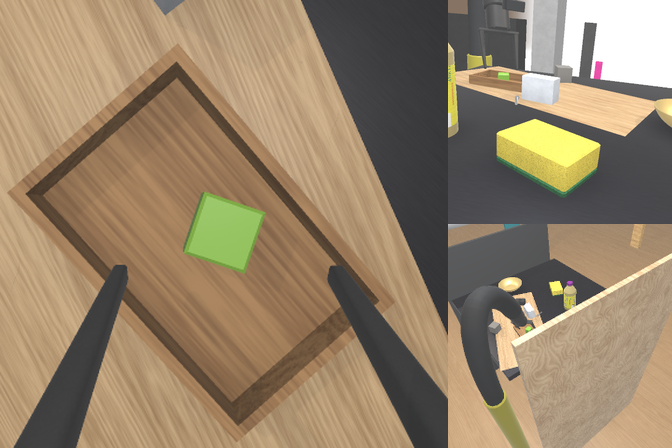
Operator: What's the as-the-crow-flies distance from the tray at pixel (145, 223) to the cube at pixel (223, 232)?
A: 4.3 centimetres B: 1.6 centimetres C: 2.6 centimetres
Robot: A
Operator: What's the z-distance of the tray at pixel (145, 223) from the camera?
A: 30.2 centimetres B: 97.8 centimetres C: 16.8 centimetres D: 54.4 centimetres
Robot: C
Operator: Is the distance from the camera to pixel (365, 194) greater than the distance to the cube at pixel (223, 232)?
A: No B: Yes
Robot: B
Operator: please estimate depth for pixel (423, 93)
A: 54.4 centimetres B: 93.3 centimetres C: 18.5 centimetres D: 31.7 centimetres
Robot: C
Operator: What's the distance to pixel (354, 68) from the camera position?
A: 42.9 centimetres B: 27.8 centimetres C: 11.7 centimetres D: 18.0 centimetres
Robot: D
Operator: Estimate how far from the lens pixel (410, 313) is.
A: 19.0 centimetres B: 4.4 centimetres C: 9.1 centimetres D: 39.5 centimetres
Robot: A
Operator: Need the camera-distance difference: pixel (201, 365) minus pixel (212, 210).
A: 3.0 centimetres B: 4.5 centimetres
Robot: A
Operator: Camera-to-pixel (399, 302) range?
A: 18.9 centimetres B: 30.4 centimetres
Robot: A
